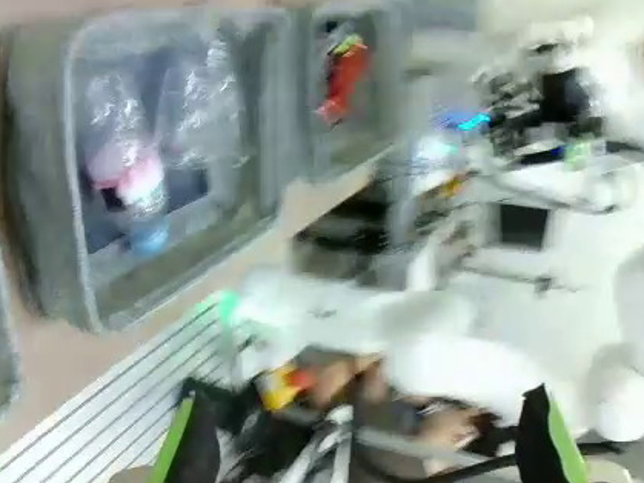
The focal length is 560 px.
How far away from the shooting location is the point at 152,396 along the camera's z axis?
0.784 metres

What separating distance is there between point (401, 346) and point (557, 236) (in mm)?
2789

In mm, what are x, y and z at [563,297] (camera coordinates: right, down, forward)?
(1560, 355, 3366)

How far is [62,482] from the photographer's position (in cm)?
62.0

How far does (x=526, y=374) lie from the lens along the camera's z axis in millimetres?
807

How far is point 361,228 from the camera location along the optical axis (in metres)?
2.167

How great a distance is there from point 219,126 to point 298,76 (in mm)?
164

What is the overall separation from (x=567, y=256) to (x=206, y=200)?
3.161m

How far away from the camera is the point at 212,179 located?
1.925 ft

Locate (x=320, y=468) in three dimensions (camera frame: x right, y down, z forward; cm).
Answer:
(-0.5, 51.8, 120.4)

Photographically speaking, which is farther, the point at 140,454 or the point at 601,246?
the point at 601,246

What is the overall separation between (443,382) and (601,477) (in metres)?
0.738

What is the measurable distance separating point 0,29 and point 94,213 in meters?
0.173

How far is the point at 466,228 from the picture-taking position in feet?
8.731

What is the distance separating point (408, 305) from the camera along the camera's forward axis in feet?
2.921

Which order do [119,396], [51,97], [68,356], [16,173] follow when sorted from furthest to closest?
[119,396], [68,356], [16,173], [51,97]

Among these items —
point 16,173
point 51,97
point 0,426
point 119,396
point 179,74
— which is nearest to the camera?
point 51,97

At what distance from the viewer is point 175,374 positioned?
838mm

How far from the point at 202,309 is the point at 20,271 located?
50.4 cm

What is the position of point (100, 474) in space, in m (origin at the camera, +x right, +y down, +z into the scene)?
(-0.311, 0.321, 0.689)

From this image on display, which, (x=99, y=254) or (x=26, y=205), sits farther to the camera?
(x=99, y=254)

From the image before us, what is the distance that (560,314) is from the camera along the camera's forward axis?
3419 millimetres

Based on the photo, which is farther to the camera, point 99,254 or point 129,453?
point 129,453
